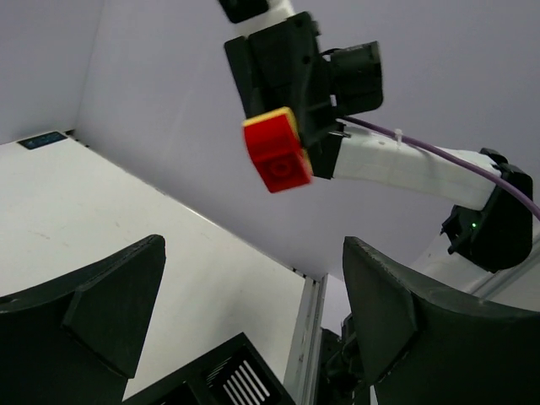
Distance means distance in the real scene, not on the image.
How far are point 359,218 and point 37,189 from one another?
671mm

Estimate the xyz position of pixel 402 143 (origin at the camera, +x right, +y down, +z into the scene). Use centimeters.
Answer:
(16.2, -7.3, 38.7)

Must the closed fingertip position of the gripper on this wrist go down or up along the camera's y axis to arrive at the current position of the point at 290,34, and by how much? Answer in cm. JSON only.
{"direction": "up", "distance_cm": 15.9}

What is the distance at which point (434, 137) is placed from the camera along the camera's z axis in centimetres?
65.1

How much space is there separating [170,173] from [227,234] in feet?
0.711

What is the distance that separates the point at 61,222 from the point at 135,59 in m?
0.395

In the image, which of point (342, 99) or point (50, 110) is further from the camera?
point (50, 110)

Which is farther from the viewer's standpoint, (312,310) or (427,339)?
(312,310)

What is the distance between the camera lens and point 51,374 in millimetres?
73

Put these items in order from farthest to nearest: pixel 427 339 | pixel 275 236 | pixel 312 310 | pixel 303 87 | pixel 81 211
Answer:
pixel 275 236
pixel 312 310
pixel 81 211
pixel 303 87
pixel 427 339

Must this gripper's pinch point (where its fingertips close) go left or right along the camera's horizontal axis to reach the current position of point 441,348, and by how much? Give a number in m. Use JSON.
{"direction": "right", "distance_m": 0.041}

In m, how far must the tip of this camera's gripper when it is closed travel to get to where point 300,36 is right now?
0.201

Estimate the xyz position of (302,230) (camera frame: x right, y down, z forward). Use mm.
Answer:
(96, 62, 819)

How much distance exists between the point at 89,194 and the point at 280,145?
1.916 ft

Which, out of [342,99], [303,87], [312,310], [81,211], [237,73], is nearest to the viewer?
[303,87]

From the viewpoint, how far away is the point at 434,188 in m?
0.385

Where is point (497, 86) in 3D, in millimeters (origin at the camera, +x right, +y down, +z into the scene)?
(422, -215, 591)

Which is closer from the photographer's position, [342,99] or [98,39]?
[342,99]

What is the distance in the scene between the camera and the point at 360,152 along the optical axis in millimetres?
382

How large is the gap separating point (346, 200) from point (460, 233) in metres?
0.350

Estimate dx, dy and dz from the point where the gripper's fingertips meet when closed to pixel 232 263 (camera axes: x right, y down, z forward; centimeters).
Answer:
(-6.2, 10.9, 57.1)

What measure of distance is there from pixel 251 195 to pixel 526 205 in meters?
0.557

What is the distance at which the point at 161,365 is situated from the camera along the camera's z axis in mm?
478

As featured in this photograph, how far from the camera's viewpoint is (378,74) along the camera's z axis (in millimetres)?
334

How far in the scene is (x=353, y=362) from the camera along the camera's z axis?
1.717 ft

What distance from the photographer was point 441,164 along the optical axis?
1.224ft

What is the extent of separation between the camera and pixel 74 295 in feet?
0.266
